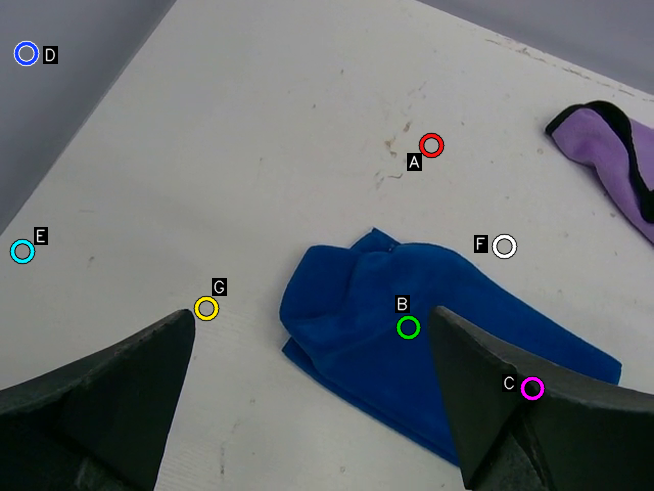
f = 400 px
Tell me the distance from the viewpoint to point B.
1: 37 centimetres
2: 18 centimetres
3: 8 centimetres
1: 37 centimetres
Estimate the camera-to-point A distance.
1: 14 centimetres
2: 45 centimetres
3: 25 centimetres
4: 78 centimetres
2: 45 centimetres
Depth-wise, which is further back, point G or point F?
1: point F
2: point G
1: point F
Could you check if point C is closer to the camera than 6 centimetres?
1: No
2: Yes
1: No
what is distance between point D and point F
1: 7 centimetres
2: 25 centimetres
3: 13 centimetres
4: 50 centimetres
4: 50 centimetres
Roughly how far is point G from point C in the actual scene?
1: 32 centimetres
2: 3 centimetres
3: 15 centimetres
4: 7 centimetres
1: 32 centimetres
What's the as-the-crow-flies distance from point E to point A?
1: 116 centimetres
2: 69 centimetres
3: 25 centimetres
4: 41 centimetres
4: 41 centimetres
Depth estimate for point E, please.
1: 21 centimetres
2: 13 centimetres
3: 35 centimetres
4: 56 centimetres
3: 35 centimetres
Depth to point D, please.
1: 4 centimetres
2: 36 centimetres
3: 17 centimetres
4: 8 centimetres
2: 36 centimetres
